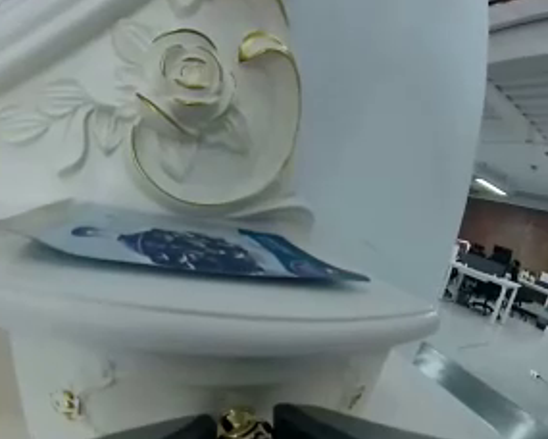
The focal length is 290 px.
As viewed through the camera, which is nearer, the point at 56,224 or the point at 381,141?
the point at 56,224

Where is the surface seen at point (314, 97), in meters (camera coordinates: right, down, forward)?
(0.039, -0.117, 0.274)

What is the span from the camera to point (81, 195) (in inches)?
6.61

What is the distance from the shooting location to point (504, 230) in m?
4.756

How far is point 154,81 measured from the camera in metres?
0.156

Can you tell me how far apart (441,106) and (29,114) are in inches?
16.61

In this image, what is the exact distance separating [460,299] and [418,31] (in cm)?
596.3

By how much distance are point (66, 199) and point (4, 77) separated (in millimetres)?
90

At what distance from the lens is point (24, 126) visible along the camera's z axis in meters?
0.148

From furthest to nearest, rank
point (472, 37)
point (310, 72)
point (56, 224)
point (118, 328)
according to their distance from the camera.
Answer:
point (472, 37), point (310, 72), point (56, 224), point (118, 328)

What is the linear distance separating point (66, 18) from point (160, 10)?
60 mm

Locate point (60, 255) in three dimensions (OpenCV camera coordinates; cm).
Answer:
(-7.6, 1.1, 8.8)

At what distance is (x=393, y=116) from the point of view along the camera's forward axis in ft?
1.034

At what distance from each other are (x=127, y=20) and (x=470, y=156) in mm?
431

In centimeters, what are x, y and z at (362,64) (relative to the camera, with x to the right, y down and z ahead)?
(9.3, -16.3, 29.0)

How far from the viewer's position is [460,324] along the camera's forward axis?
3.492 meters

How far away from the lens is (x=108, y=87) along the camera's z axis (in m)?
0.164

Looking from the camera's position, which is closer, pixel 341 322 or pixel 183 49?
pixel 341 322

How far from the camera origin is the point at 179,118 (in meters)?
0.169

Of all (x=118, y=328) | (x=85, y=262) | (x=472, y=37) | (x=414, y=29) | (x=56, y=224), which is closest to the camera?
(x=118, y=328)

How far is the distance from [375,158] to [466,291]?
592.7 cm

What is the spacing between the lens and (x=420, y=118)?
332 millimetres

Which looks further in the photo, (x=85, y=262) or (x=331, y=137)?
(x=331, y=137)
